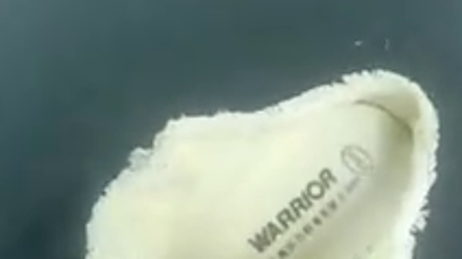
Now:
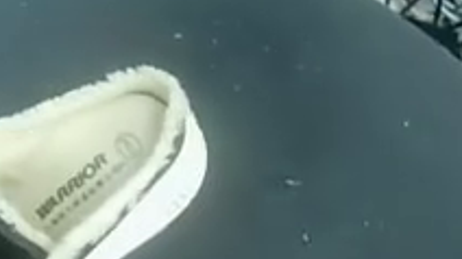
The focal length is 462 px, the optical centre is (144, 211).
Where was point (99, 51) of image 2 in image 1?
[266, 54]
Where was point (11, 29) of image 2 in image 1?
[139, 25]
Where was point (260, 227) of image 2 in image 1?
out of view
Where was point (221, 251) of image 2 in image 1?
out of view
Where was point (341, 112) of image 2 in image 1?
out of view
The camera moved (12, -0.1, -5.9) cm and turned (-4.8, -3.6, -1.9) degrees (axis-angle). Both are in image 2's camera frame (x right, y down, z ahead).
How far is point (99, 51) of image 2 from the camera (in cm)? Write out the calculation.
In image 1: (266, 54)
Lens distortion: too large to triangulate
Depth by eye ~ 29.6 cm
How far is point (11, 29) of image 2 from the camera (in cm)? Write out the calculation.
In image 1: (139, 25)
Lens distortion: too large to triangulate
Depth by eye ~ 32.5 cm
